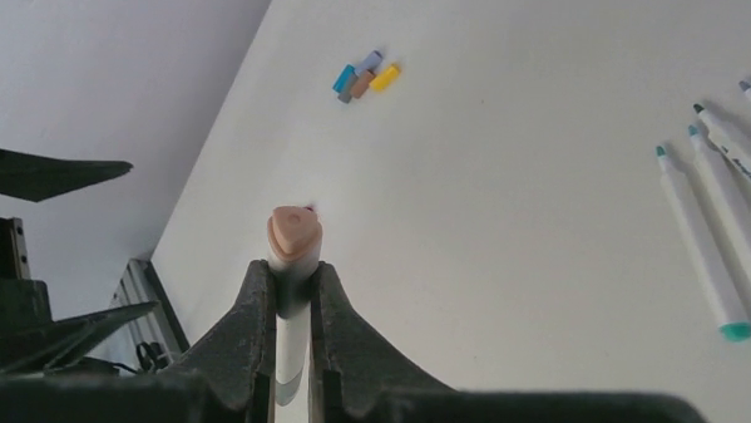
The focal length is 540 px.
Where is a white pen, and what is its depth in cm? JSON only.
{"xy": [717, 284], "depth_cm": 27.1}
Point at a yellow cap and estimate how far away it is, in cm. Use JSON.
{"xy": [385, 78], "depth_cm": 51.8}
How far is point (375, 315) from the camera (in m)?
0.456
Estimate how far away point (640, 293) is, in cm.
30.0
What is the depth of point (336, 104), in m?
0.581
